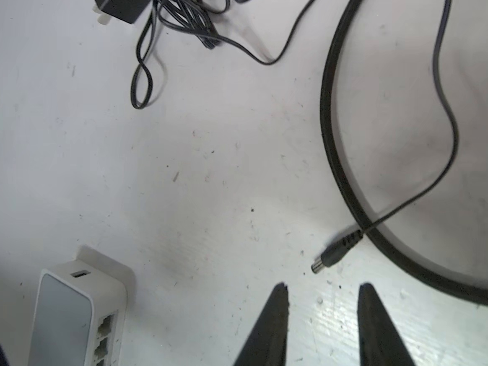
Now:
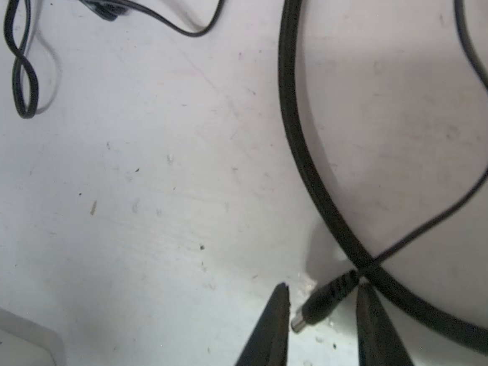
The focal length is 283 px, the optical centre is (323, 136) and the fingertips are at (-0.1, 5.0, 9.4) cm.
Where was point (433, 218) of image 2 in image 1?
[413, 197]
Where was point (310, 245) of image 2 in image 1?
[329, 212]
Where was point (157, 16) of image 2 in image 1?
[242, 49]
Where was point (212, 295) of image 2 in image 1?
[255, 245]
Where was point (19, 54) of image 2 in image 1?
[141, 63]
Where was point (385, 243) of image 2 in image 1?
[381, 213]
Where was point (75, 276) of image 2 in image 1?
[153, 226]
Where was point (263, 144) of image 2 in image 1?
[304, 140]
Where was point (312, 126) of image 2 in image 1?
[338, 131]
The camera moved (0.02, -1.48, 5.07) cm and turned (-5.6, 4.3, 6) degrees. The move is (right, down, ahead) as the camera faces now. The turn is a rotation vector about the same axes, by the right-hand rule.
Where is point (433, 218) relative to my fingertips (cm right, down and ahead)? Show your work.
Match in image 1: (413, 197)
Lens distortion: small
Corrected for the turn = (413, 197) rotated by (5.6, -4.3, -6) degrees = (393, 159)
Parallax in y = 159 - 218 = -59 px
Pixels from centre = 159 - 136 = 23 px
Depth = (focal length * move down - pixels from centre * move ahead) / parallax = (283 * (-1.48) - 23 * 5.07) / (-59) = (-418.84 - 116.61) / (-59) = -535.45 / (-59) = 9.1 cm
Right of the camera = (x - centre x) * depth / focal length = (433 - 323) * 9.1 / 283 = 3.5 cm
Down from the camera = (y - centre y) * depth / focal length = (218 - 136) * 9.1 / 283 = 2.6 cm
Offset = (right, down, depth) - fingertips = (3.5, 2.6, 9.1) - (-0.1, 5.0, 9.4) = (3.6, -2.4, -0.3) cm
Between the fingers? no
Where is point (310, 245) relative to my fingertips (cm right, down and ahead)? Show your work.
Match in image 1: (329, 212)
Lens distortion: small
Corrected for the turn = (329, 212) rotated by (5.6, -4.3, -6) degrees = (314, 183)
Parallax in y = 183 - 245 = -62 px
Pixels from centre = 183 - 136 = 47 px
Depth = (focal length * move down - pixels from centre * move ahead) / parallax = (283 * (-1.48) - 47 * 5.07) / (-62) = (-418.84 - 238.29) / (-62) = -657.13 / (-62) = 10.6 cm
Right of the camera ≈ -0.5 cm
Down from the camera ≈ 3.8 cm
Offset = (right, down, depth) - fingertips = (-0.5, 3.8, 10.6) - (-0.1, 5.0, 9.4) = (-0.4, -1.2, 1.2) cm
Between the fingers? no
